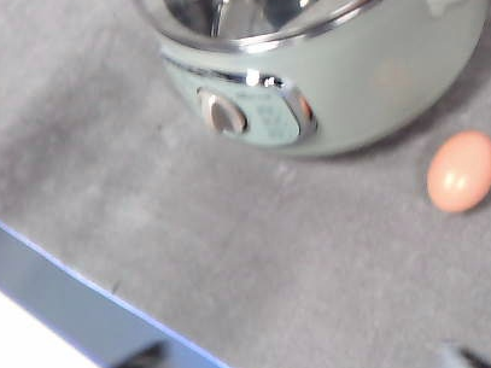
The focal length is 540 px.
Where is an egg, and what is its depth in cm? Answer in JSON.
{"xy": [463, 165], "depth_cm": 36.0}
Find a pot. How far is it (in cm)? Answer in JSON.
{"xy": [294, 57], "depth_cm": 32.3}
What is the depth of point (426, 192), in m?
0.402
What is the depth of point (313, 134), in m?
0.385
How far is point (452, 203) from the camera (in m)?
0.365
